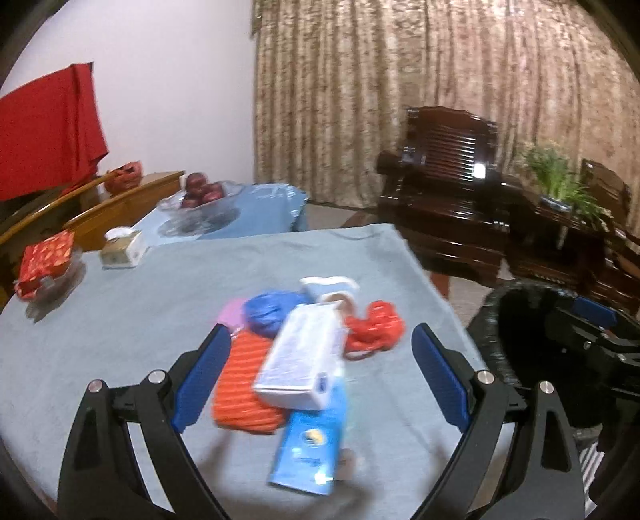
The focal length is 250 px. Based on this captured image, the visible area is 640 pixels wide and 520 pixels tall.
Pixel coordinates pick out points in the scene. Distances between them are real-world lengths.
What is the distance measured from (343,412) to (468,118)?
1974 mm

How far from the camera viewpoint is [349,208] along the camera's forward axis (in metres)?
2.290

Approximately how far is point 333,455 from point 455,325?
8.91 inches

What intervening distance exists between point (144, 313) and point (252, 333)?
23.8 centimetres

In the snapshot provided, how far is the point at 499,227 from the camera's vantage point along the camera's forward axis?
1052 mm

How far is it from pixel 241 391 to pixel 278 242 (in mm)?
345

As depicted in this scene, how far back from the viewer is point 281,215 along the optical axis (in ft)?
2.364

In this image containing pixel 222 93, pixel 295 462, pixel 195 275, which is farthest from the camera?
pixel 222 93

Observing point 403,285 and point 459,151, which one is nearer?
point 403,285

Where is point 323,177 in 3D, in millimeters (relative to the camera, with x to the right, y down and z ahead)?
(11, -810, 2270)

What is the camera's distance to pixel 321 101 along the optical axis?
6.245 ft

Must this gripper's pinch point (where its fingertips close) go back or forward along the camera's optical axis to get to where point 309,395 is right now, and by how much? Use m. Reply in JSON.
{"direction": "forward", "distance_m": 0.037}

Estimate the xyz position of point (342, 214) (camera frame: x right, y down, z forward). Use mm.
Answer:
(180, -421, 2150)

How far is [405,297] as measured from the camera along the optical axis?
1.200 ft

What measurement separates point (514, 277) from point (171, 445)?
1.801 metres

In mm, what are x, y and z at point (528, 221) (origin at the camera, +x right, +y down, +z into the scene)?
(1328, -265, 1152)

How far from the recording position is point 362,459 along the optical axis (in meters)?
0.171

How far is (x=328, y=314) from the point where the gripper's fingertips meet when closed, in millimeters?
119

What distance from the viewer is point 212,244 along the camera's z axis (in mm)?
515

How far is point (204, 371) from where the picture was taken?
3.18 inches

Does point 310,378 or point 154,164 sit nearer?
point 310,378

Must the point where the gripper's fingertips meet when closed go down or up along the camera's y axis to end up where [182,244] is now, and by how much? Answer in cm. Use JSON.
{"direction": "up", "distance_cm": 7.8}

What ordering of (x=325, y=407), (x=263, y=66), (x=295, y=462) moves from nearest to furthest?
(x=295, y=462)
(x=325, y=407)
(x=263, y=66)

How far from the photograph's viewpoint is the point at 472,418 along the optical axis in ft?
0.171

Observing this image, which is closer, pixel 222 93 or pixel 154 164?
pixel 154 164

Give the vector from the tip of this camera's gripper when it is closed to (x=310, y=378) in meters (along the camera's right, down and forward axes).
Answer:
(-0.009, 0.056, 0.045)

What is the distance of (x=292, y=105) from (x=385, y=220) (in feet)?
5.174
